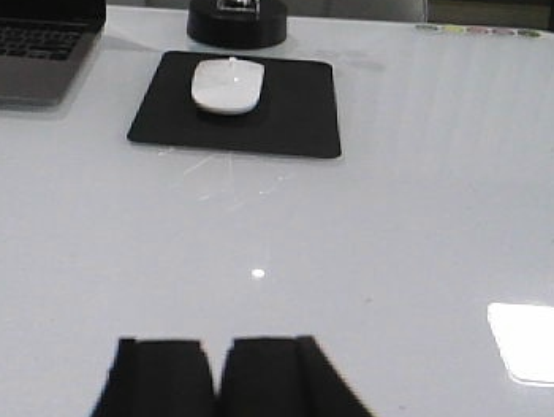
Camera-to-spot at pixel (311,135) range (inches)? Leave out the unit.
24.4
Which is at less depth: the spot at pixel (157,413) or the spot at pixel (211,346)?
spot at pixel (157,413)
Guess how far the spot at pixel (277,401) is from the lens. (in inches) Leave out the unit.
4.1
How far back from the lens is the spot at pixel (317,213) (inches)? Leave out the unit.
20.5
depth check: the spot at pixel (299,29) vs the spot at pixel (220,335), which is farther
spot at pixel (299,29)
